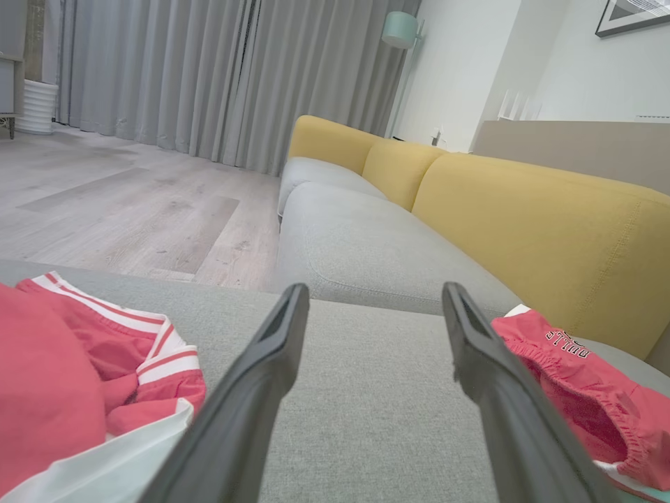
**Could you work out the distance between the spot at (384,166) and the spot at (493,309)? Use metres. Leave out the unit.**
1.67

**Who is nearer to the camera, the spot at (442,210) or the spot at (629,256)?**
spot at (629,256)

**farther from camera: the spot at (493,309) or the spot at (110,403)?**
spot at (493,309)

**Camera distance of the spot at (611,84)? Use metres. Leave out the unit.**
1.34

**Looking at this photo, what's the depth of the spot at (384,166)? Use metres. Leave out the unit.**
2.24

